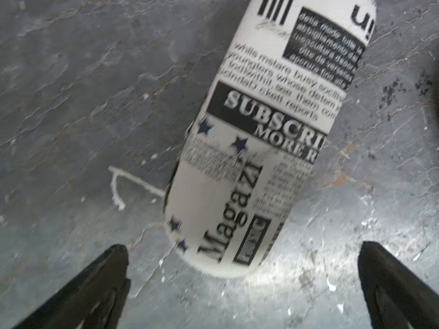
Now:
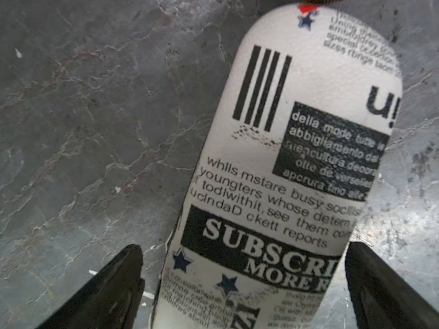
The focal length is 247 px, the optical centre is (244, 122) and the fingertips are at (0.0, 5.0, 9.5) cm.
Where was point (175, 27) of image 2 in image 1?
out of view
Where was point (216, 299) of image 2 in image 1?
[229, 157]
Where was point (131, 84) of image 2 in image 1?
[169, 11]
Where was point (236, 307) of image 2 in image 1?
[244, 164]
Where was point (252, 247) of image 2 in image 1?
[262, 115]
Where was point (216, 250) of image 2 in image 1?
[233, 116]
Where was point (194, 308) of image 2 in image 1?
[210, 165]
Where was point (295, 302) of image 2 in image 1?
[290, 165]
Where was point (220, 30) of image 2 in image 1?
out of view
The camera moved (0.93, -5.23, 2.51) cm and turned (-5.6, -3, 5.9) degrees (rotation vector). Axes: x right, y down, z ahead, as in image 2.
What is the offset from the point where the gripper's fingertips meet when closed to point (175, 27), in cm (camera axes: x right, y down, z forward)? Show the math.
Match in image 1: out of view, so can't triangulate
Depth by eye ≈ 10.6 cm
Right of the camera ≈ -3.0 cm
Down from the camera ≈ -3.8 cm
Offset = (right, down, depth) − fingertips = (-3.0, -3.8, 10.6) − (0.0, 5.0, 9.5) = (-3.0, -8.8, 1.1) cm
If I closed now, would that point be between the fingertips? no
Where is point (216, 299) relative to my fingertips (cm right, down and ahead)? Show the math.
Match in image 1: (229, 157)
Lens distortion: small
Without the rotation = (229, 157) rotated by (5.6, 3, -5.9) degrees = (244, 133)
Disparity in y = 133 − 299 = -166 px
Pixels from centre = 133 − 122 = 11 px
Depth = (focal length × move down − pixels from centre × move ahead) / disparity = (247 × (-5.23) − 11 × 2.51) / (-166) = (-1291.81 − 27.61) / (-166) = -1319.42 / (-166) = 7.9 cm
Right of the camera ≈ -0.9 cm
Down from the camera ≈ 5.4 cm
Offset = (right, down, depth) − fingertips = (-0.9, 5.4, 7.9) − (0.0, 5.0, 9.5) = (-0.9, 0.4, -1.6) cm
If I closed now, would that point be between the fingertips? yes
